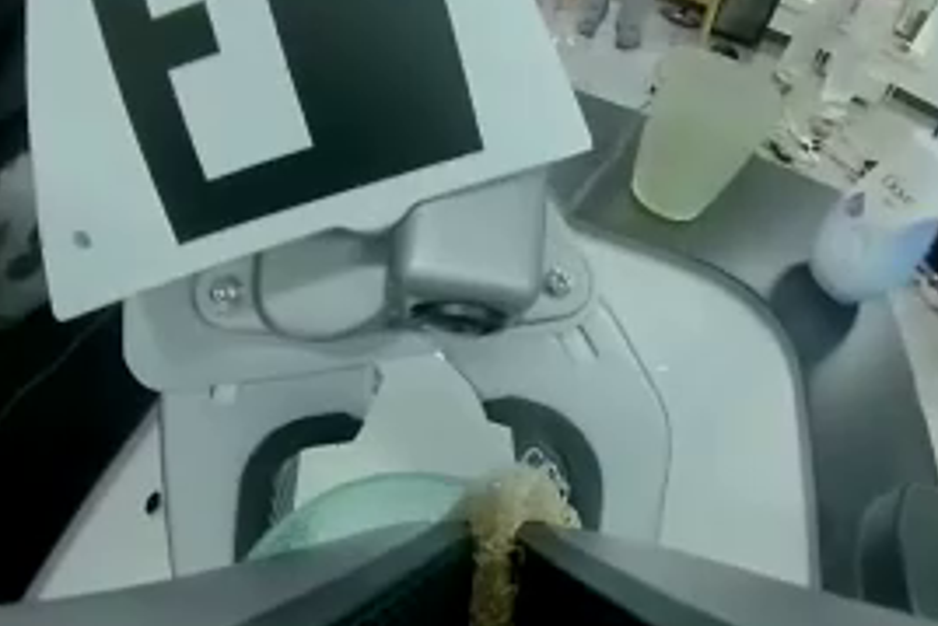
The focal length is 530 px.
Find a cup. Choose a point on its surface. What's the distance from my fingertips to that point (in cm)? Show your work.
Where the fingertips would meet: at (470, 513), depth ≈ 10.7 cm
Cup: at (715, 103), depth ≈ 30.2 cm
Ahead = object depth − fingertip depth = 30.2 − 10.7 = 19.5 cm
Right of the fingertips ≈ 13.7 cm
Down from the fingertips ≈ -15.2 cm
Straight-line distance = √(ahead² + right² + down²) = √(19.5² + 13.7² + (-15.2)²) = 28.3 cm
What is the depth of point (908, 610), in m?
0.08
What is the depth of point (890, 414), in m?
0.28
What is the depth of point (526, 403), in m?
0.13
